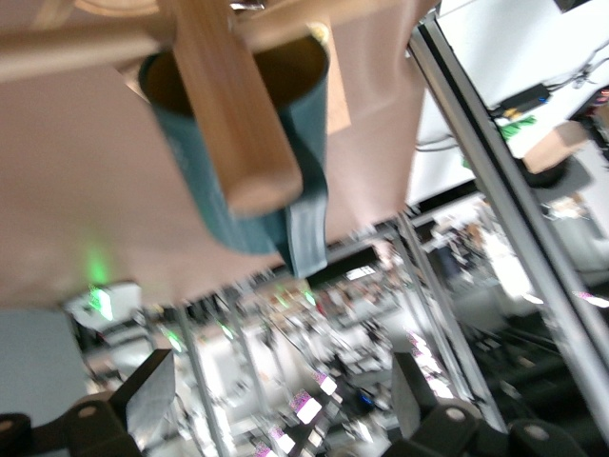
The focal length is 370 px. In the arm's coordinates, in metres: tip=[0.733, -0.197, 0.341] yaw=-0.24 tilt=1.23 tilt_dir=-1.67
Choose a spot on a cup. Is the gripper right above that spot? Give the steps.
Cup: pixel (202, 190)
Spot straight below the gripper: (238, 247)
Gap right in the picture ≈ -0.003 m
Gap up in the picture ≈ 0.032 m
Picture right, in the arm's axes = (cos(yaw), sin(yaw)) = (cos(-0.24), sin(-0.24)) = (0.971, -0.238)
Picture up, in the arm's axes = (-sin(yaw), cos(yaw)) = (0.238, 0.971)
Move = gap right × picture right + gap up × picture up = -0.003 × (0.971, -0.238) + 0.032 × (0.238, 0.971) = (0.005, 0.032) m
Goal = tip + move = (0.733, -0.197) + (0.005, 0.032) = (0.738, -0.165) m
Length of the move = √(0.005² + 0.032²) = 0.032 m
Lined up (within 0.02 m)? 0.032 ≥ 0.02, so no
